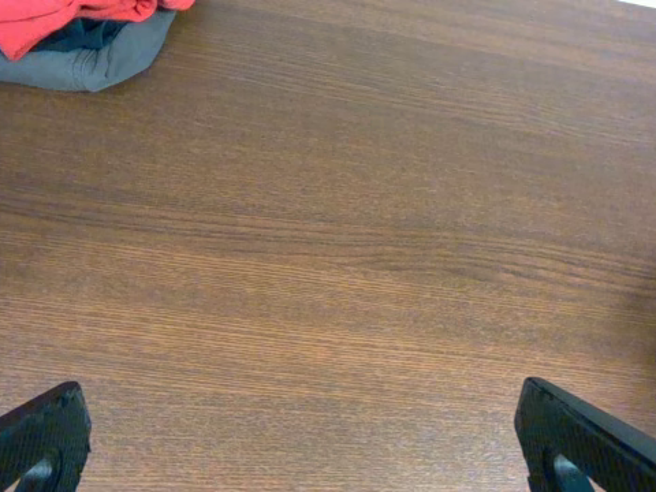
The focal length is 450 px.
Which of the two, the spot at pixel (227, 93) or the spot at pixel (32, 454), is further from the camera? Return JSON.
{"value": "spot at pixel (227, 93)"}
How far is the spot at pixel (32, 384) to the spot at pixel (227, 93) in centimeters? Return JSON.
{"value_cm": 27.5}
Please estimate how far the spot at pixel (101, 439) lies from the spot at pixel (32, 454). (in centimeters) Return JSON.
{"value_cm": 22.2}
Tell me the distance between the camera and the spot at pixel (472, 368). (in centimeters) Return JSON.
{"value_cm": 33.1}
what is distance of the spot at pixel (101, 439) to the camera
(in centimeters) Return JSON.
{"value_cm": 26.1}
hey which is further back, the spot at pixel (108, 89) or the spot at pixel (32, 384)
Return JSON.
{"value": "spot at pixel (108, 89)"}
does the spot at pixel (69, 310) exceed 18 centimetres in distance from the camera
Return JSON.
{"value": true}
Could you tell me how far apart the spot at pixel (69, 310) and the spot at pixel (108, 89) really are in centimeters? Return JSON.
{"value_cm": 19.7}
